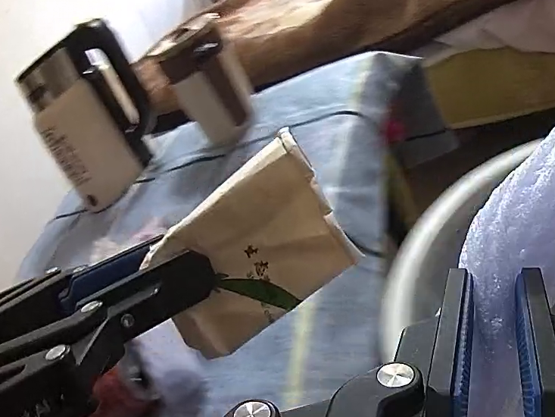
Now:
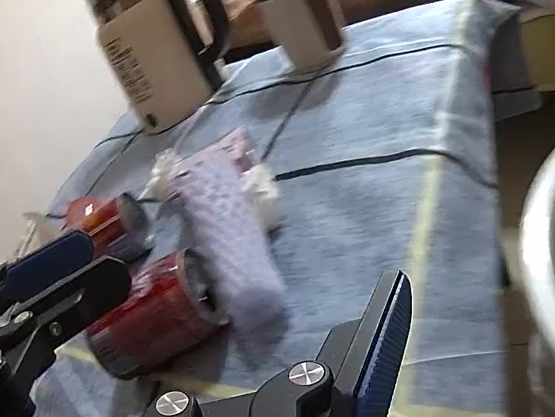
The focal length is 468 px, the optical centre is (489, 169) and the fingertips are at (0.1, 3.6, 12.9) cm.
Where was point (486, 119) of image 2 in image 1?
[379, 184]
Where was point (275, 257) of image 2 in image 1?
[193, 336]
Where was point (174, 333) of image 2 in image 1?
[117, 410]
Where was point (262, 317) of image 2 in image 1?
[184, 392]
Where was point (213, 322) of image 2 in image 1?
[147, 399]
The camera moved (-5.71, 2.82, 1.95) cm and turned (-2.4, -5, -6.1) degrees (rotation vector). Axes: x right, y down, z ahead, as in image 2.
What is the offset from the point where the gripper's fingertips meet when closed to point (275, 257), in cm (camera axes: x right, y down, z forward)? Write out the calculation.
Same point in image 1: (193, 336)
Lens distortion: too large to triangulate
Depth by eye ≈ 25.7 cm
Right of the camera ≈ -12.9 cm
Down from the camera ≈ 5.3 cm
From the fingertips = (right, down, depth) − fingertips = (-12.9, 5.3, 25.7) − (0.1, 3.6, 12.9) = (-13.0, 1.7, 12.8) cm
Between the fingers? no
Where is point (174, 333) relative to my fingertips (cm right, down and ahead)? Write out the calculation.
Same point in image 1: (117, 410)
Lens distortion: too large to triangulate
Depth by eye ≈ 19.0 cm
Right of the camera ≈ -16.3 cm
Down from the camera ≈ 8.5 cm
From the fingertips = (right, down, depth) − fingertips = (-16.3, 8.5, 19.0) − (0.1, 3.6, 12.9) = (-16.4, 4.9, 6.1) cm
Between the fingers? no
